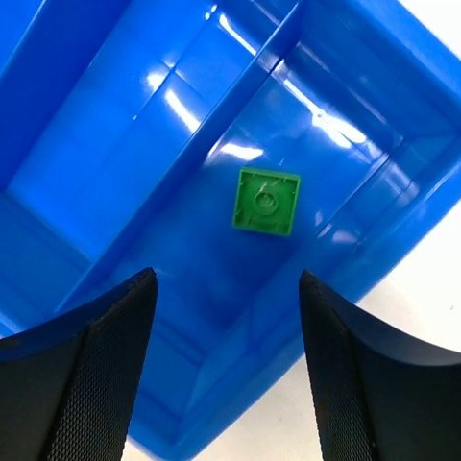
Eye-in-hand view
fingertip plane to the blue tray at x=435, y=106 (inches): 2.2
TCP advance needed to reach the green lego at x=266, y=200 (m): 0.061
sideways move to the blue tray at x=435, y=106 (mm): right: 84
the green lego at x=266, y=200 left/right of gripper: right
